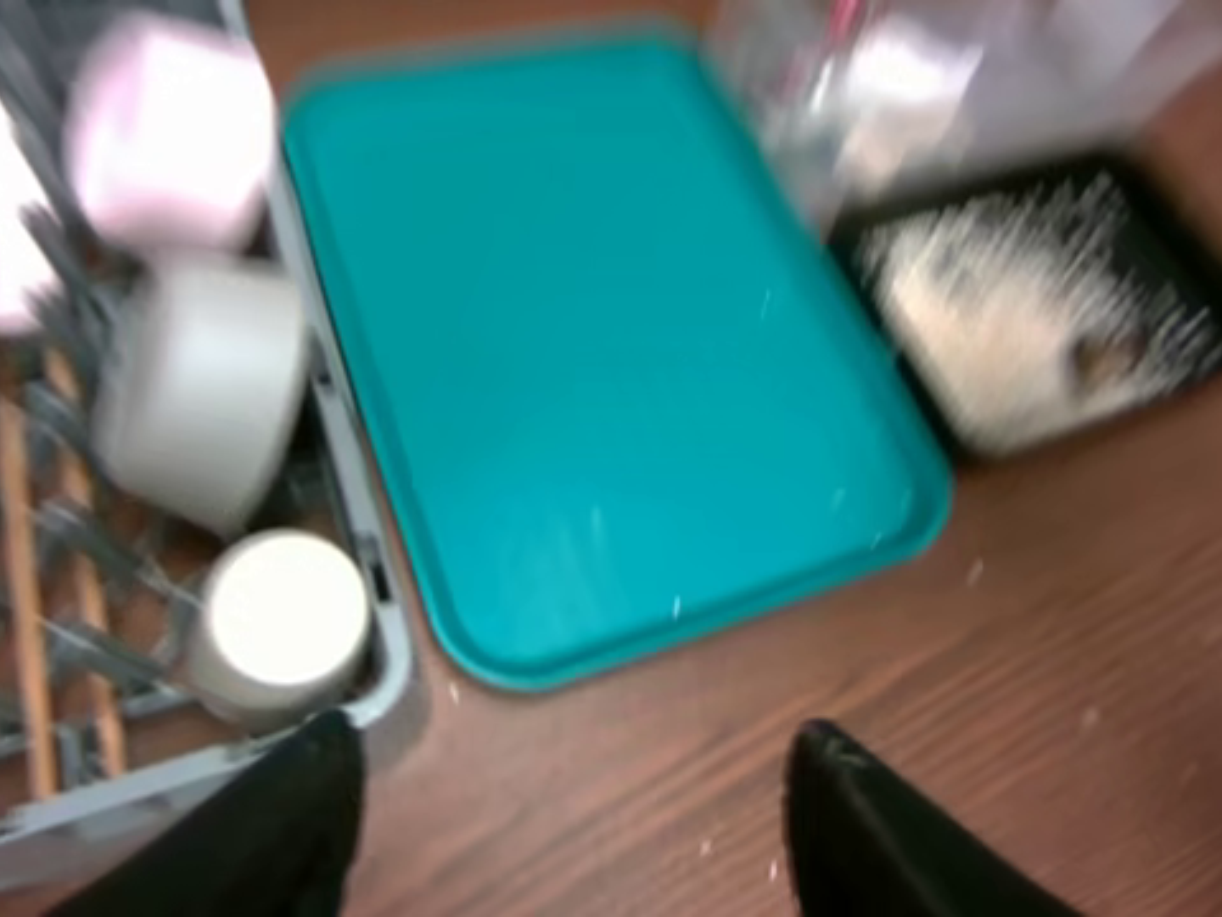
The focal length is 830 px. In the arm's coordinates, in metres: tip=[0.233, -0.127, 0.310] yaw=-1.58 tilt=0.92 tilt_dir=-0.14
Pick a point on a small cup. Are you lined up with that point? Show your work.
Small cup: at (283, 620)
Going straight down, the gripper lands at: (457, 835)
Gap right in the picture ~ -0.072 m
Gap up in the picture ~ 0.068 m
Picture right, in the arm's axes = (cos(yaw), sin(yaw)) = (cos(-1.58), sin(-1.58)) = (-0.009, -1.000)
Picture up, in the arm's axes = (-sin(yaw), cos(yaw)) = (1.000, -0.009)
Move = gap right * picture right + gap up * picture up = -0.072 * (-0.009, -1.000) + 0.068 * (1.000, -0.009) = (0.069, 0.071) m
New position = tip + move = (0.233, -0.127) + (0.069, 0.071) = (0.302, -0.056) m
Length of the move = sqrt(0.069**2 + 0.071**2) = 0.099 m
Lined up (within 0.02 m)? 0.099 >= 0.02, so no
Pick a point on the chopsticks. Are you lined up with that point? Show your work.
Chopsticks: at (16, 587)
Going straight down, the gripper lands at: (457, 835)
Gap right in the picture ~ -0.205 m
Gap up in the picture ~ 0.098 m
Picture right, in the arm's axes = (cos(yaw), sin(yaw)) = (cos(-1.58), sin(-1.58)) = (-0.009, -1.000)
Picture up, in the arm's axes = (-sin(yaw), cos(yaw)) = (1.000, -0.009)
Move = gap right * picture right + gap up * picture up = -0.205 * (-0.009, -1.000) + 0.098 * (1.000, -0.009) = (0.100, 0.204) m
New position = tip + move = (0.233, -0.127) + (0.100, 0.204) = (0.333, 0.077) m
Length of the move = sqrt(0.100**2 + 0.204**2) = 0.227 m
Lined up (within 0.02 m)? 0.227 >= 0.02, so no
